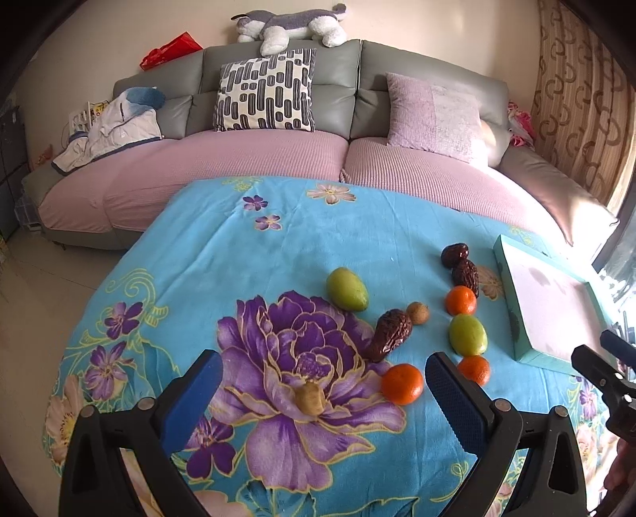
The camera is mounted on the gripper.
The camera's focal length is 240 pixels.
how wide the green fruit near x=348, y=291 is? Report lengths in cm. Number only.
5
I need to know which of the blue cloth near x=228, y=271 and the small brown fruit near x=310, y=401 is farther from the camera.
blue cloth
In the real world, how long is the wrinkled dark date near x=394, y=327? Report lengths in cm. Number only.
5
